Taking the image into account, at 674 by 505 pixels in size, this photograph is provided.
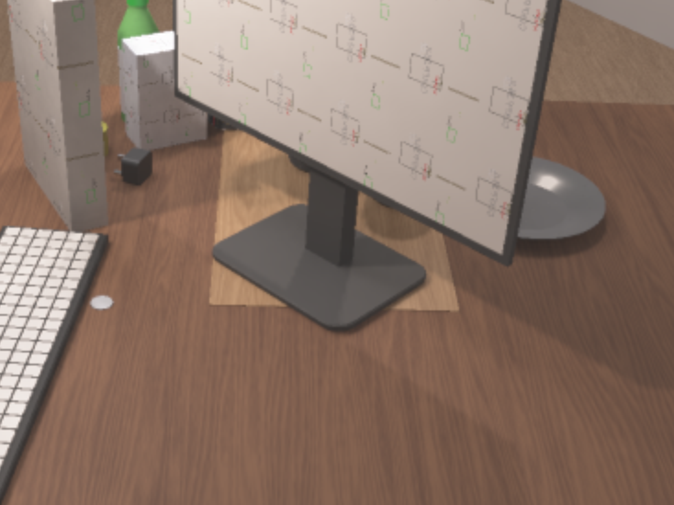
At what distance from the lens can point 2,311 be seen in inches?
46.73

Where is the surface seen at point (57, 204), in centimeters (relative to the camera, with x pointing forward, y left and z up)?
(137.5, 35.0, 6.0)

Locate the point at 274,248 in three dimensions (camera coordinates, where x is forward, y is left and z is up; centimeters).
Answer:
(133.1, 7.5, 0.5)

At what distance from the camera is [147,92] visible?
148.4cm

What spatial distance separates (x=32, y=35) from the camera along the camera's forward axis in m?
1.29

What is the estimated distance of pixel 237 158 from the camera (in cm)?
152.7

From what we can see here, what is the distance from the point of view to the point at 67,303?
1.21 meters

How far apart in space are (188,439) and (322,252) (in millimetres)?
333

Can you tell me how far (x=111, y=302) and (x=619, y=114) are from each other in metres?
0.88

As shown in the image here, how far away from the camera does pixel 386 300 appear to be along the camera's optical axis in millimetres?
1260

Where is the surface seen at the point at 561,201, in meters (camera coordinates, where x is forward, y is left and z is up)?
(1.482, -0.297, 0.068)

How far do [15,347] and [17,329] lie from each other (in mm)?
27

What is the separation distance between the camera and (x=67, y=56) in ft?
4.01

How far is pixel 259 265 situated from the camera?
1300mm

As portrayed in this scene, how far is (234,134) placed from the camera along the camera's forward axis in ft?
5.20
